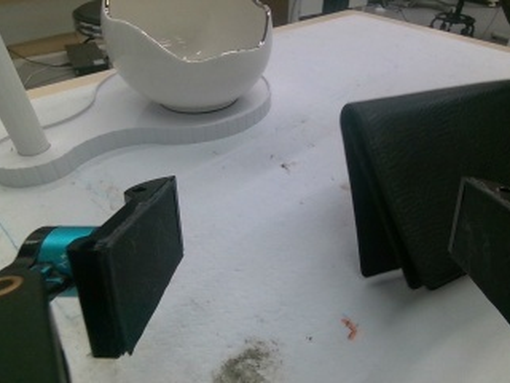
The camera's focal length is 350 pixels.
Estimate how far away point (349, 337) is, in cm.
16.9
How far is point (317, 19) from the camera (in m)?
0.636
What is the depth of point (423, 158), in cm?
18.2
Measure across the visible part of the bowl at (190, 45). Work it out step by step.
Actual size ≈ 12.3 cm
Edges: (110, 56), (268, 56)
Apparent size = 268 − 110 = 158 px
